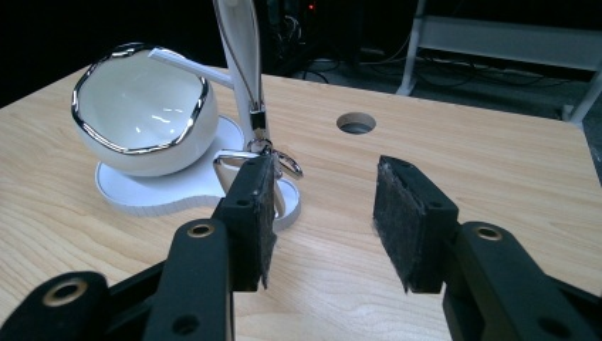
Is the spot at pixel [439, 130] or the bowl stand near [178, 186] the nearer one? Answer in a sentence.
Depth-wise, of the spot at pixel [439, 130] and the bowl stand near [178, 186], the nearer is the bowl stand near [178, 186].
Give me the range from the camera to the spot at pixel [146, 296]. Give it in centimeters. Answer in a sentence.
The spot at pixel [146, 296] is at a depth of 6.5 centimeters.
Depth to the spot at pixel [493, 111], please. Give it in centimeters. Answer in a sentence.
The z-distance from the camera to the spot at pixel [493, 111] is 39.7 centimeters.
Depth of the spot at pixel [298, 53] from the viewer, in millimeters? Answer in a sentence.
In this image, the depth of the spot at pixel [298, 53] is roughly 1869 millimeters.
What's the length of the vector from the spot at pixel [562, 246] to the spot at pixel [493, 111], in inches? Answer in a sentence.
Measured point to point, the spot at pixel [562, 246] and the spot at pixel [493, 111] are 8.0 inches apart.
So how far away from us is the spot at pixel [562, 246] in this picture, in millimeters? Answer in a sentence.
Measured from the camera, the spot at pixel [562, 246] is 252 millimeters away.
